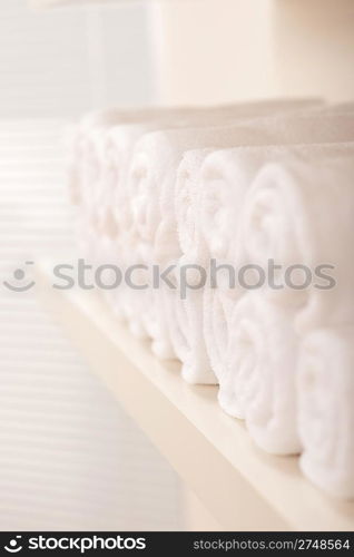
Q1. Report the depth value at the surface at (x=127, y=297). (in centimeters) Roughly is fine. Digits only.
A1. 159

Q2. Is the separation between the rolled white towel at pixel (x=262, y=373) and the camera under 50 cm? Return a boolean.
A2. False

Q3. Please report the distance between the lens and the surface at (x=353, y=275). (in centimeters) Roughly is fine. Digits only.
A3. 107

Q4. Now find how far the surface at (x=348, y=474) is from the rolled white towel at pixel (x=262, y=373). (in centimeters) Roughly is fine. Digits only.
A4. 11

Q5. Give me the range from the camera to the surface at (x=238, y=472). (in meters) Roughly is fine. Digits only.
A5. 1.16

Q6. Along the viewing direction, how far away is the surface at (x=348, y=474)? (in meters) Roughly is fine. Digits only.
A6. 1.07

